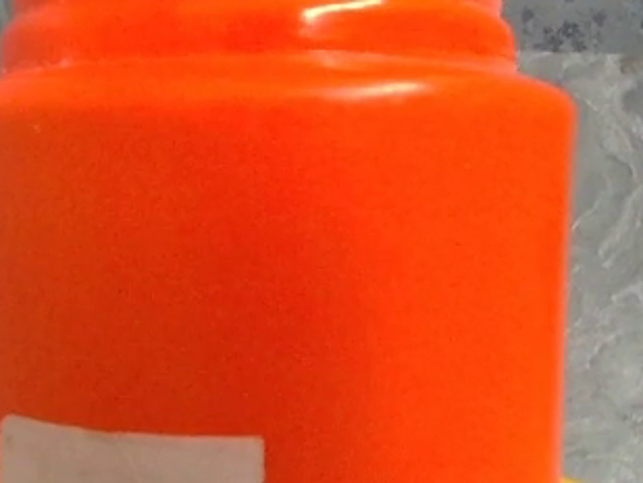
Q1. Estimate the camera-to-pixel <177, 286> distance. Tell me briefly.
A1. Seen from the camera, pixel <177, 286> lies at a depth of 47 mm.

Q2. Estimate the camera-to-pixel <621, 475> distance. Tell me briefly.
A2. Seen from the camera, pixel <621, 475> lies at a depth of 335 mm.

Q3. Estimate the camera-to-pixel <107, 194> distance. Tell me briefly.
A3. Seen from the camera, pixel <107, 194> lies at a depth of 46 mm.

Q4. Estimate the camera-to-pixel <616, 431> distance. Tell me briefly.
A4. Seen from the camera, pixel <616, 431> lies at a depth of 351 mm.

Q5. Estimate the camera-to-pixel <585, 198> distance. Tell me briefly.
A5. Seen from the camera, pixel <585, 198> lies at a depth of 467 mm.

